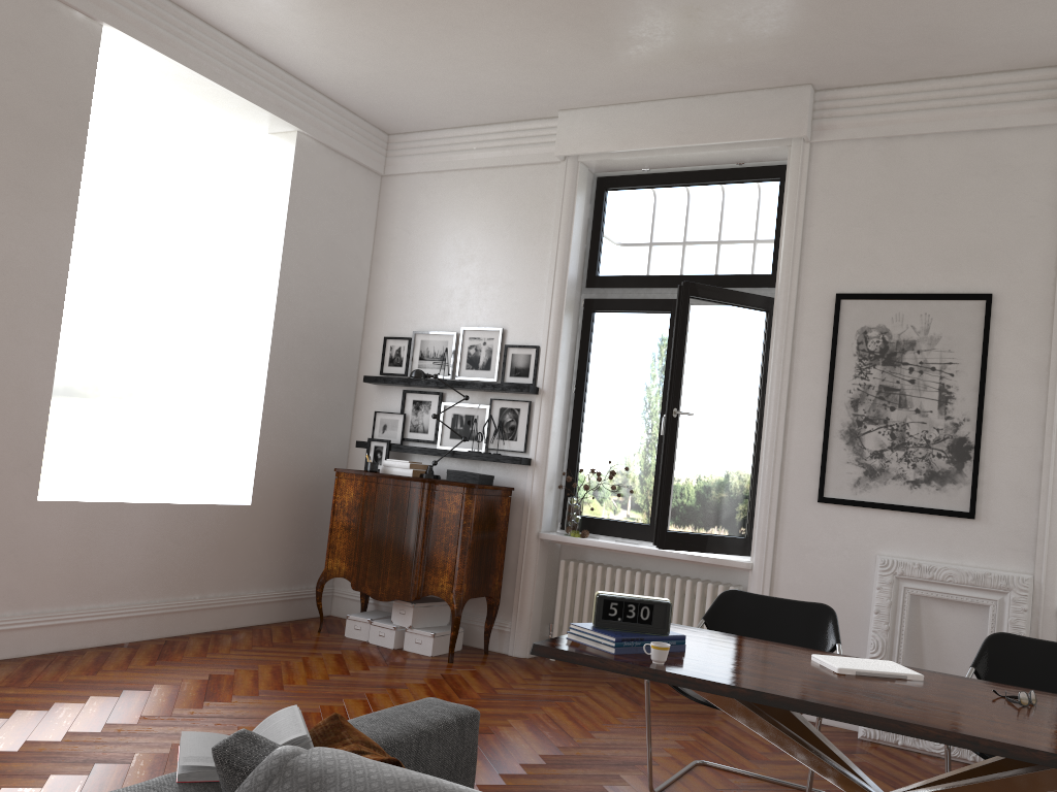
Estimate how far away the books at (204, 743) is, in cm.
197.8
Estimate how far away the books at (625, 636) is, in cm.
331.2
